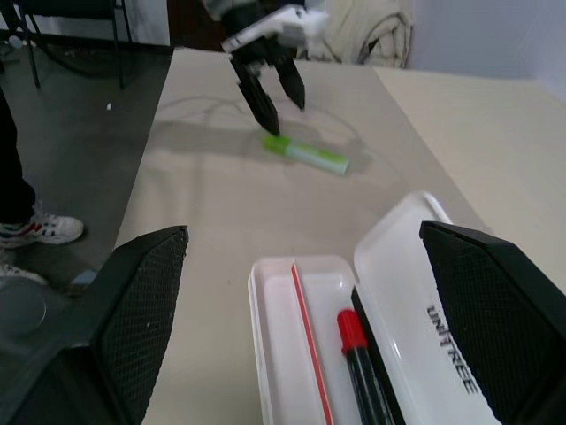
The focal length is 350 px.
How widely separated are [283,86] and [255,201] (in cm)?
14.9

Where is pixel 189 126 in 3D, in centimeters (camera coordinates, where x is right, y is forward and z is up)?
(-11.2, 44.8, 11.0)

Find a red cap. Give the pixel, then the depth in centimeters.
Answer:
[352, 329], 25.1 centimeters

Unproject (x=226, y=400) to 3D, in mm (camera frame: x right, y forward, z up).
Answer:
(-33, 226, -124)

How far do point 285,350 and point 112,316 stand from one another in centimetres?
21.3

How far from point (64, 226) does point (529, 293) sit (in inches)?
54.89

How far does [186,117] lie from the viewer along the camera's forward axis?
18.12 inches

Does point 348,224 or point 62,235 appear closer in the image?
point 348,224

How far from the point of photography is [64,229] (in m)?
1.205

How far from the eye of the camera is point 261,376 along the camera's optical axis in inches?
9.44

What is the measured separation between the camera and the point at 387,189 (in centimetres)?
40.8

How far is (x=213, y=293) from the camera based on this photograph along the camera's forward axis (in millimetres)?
281

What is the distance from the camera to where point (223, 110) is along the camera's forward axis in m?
0.486

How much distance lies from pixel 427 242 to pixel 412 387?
17.0 centimetres

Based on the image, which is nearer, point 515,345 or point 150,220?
point 515,345

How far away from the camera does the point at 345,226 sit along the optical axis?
0.353 meters

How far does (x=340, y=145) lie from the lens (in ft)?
1.518

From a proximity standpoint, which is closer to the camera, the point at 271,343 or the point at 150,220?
the point at 271,343
